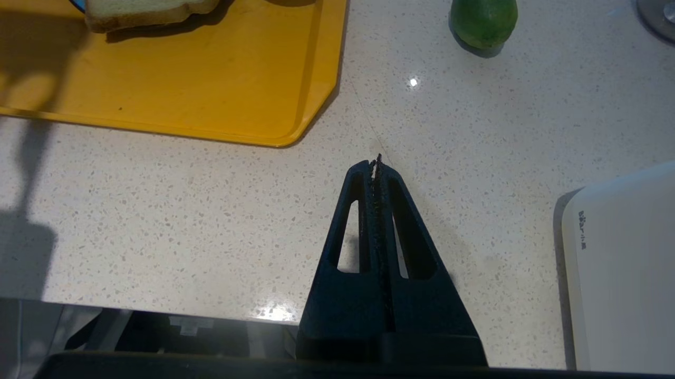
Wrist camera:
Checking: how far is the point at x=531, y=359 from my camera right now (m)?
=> 0.31 m
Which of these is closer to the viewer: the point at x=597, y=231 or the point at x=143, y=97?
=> The point at x=597, y=231
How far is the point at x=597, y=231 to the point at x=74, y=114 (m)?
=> 0.50 m
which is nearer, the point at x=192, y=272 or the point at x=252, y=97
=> The point at x=192, y=272
